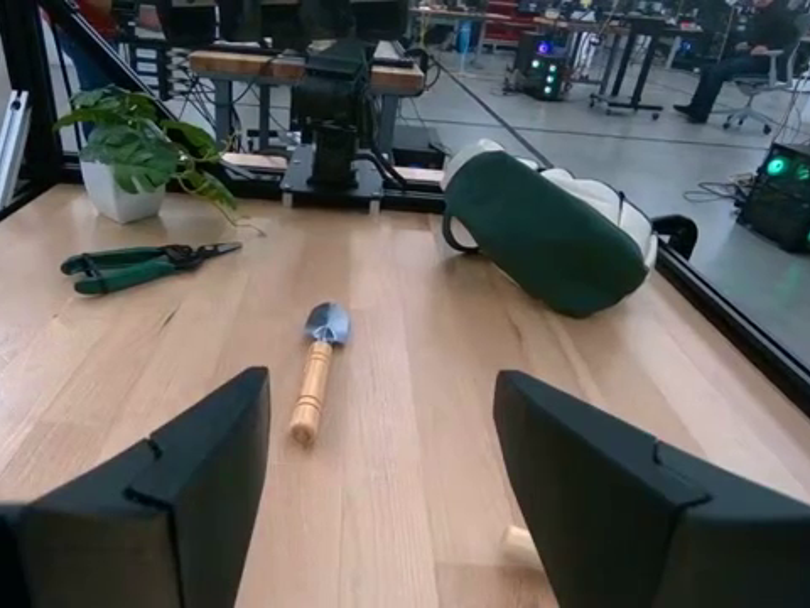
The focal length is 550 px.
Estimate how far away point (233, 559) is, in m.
0.083
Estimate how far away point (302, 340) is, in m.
0.422
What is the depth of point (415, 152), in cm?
225.2
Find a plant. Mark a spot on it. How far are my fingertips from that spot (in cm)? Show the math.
Where the fingertips would meet: pixel (392, 394), depth ≈ 10.9 cm
Plant: pixel (129, 142), depth ≈ 51.6 cm
Forward = object depth - fingertip depth = 51.6 - 10.9 = 40.7 cm
Right of the fingertips ≈ -21.0 cm
Down from the fingertips ≈ -16.8 cm
Straight-line distance = √(forward² + right² + down²) = √(40.7² + (-21.0)² + (-16.8)²) = 48.8 cm
